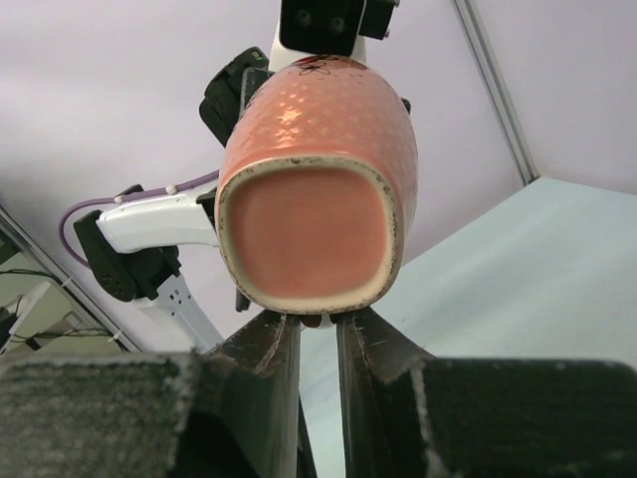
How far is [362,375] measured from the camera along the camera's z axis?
6.0 cm

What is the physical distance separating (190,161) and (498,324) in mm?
654

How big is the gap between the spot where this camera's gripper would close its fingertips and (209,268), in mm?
792

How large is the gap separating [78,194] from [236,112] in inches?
25.83

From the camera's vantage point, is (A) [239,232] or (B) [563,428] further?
(A) [239,232]

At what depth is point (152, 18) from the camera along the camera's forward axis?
2.344 feet

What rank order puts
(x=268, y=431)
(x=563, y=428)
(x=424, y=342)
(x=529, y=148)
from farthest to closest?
(x=529, y=148)
(x=424, y=342)
(x=268, y=431)
(x=563, y=428)

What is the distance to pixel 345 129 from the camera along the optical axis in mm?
95

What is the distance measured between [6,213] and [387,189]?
93.7cm

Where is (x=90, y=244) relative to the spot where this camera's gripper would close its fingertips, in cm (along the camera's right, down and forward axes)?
(-27.3, -1.3, 30.5)

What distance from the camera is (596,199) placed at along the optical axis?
2.406 feet

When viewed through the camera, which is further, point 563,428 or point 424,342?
point 424,342

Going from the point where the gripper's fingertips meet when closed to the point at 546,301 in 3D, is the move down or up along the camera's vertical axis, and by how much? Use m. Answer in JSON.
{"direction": "down", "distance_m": 0.075}

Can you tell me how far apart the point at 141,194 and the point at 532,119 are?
31.31 inches

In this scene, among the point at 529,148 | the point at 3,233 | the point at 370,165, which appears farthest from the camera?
the point at 529,148

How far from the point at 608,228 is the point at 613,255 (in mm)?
76

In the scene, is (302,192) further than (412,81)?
No

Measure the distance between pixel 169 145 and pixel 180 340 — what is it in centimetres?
42.4

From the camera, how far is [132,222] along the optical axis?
0.422m

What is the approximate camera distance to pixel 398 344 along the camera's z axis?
0.084 metres

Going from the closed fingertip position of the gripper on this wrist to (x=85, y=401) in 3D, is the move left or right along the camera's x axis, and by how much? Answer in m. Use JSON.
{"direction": "left", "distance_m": 0.019}

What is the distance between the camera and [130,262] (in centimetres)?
47.6

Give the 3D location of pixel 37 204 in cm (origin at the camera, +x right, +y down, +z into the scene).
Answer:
(-57.6, -7.4, 77.6)

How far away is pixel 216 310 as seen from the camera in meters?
0.931

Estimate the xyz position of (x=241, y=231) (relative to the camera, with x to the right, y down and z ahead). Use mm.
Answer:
(-20, -2, 94)

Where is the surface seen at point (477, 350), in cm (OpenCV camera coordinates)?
(23.5, 16.5, 59.0)

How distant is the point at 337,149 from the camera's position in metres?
0.087
